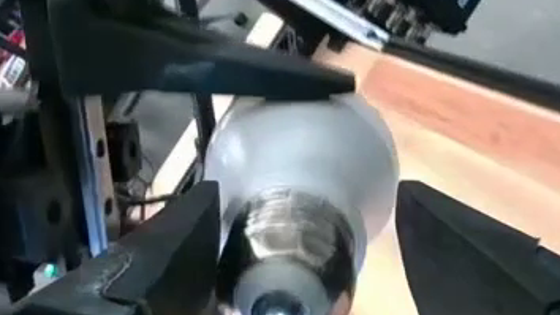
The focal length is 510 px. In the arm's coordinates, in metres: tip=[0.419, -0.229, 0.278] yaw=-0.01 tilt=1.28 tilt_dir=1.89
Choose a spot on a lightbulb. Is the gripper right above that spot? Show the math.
Lightbulb: pixel (302, 166)
Going straight down, the gripper lands at: (316, 206)
Offset right in the image ≈ -0.003 m
Offset up in the image ≈ 0.013 m
Image right, in the arm's axes = (cos(yaw), sin(yaw)) = (cos(-0.01), sin(-0.01)) = (1.000, -0.010)
Image up, in the arm's axes = (-sin(yaw), cos(yaw)) = (0.010, 1.000)
Move = offset right × image right + offset up × image up = -0.003 × (1.000, -0.010) + 0.013 × (0.010, 1.000) = (-0.003, 0.013) m
New position = tip + move = (0.419, -0.229) + (-0.003, 0.013) = (0.416, -0.216) m
Length of the move = √((-0.003)² + 0.013²) = 0.013 m
Lined up (within 0.02 m)? 0.013 < 0.02, so yes
